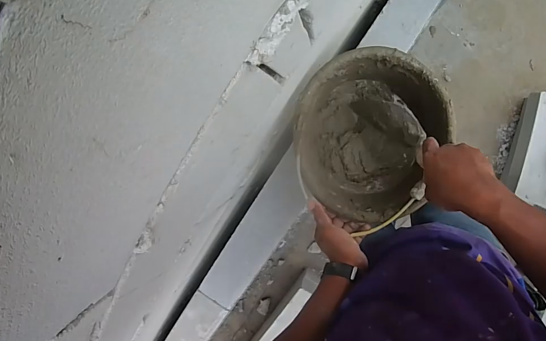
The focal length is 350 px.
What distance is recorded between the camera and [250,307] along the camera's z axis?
154.9 cm

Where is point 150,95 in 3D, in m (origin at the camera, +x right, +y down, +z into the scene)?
(-0.059, -0.034, 0.156)

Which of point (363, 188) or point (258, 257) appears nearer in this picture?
point (363, 188)

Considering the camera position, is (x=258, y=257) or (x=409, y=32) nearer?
(x=409, y=32)

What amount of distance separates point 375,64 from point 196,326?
78.8 centimetres

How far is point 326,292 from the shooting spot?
496mm

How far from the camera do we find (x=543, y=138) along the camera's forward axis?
1005 millimetres

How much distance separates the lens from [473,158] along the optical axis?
380mm

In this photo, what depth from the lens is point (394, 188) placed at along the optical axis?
1.972 feet

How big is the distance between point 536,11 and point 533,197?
2.776 ft

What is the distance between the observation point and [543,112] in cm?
98.7

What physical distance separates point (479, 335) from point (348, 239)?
300 mm

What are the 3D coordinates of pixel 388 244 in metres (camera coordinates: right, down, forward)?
(0.194, 0.131, 0.560)

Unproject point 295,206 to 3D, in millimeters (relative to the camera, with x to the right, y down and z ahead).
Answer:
(48, 79, 763)

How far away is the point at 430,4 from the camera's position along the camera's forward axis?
0.652 m

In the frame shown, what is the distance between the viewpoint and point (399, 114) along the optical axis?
0.535m

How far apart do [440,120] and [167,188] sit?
462 mm

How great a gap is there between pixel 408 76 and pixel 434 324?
41.6 centimetres

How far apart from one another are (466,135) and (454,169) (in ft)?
3.298

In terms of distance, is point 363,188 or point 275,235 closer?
point 363,188

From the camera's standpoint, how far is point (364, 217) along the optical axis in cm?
55.2
